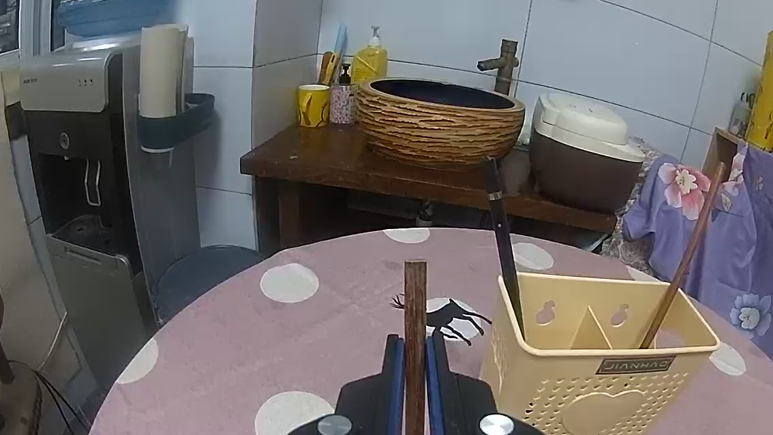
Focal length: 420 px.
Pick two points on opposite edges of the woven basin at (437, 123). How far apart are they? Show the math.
Actual size ≈ 35.7 cm
Opposite edges: (354, 114), (518, 137)
Size in pixels = √((518 − 354)² + (137 − 114)²) = 166 px
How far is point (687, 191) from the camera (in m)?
0.741
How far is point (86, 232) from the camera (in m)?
0.732
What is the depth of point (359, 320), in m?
0.429
